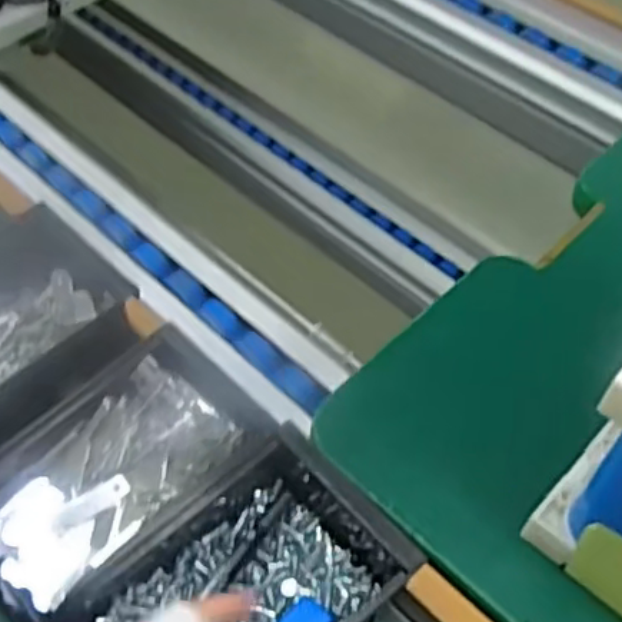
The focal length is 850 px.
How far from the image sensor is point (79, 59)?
4.213ft

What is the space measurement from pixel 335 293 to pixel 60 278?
2.465 ft

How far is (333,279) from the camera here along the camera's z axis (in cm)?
129.7

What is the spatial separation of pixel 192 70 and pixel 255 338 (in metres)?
0.83

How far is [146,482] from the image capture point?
48.0 cm

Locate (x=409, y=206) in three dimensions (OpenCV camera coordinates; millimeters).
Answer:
(132, -143, 1171)

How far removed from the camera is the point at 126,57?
4.162ft

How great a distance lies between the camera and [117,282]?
0.53 meters

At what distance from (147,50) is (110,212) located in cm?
74.8

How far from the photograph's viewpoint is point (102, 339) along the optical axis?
1.718 feet

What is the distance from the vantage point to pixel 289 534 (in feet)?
1.56

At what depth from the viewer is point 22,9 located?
0.96 m

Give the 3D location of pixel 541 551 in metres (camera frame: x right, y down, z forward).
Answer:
(0.121, 0.127, 0.469)

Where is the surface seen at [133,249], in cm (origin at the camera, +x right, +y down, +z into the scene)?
(-13.0, -4.5, 61.5)

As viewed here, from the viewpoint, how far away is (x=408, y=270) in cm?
111.8
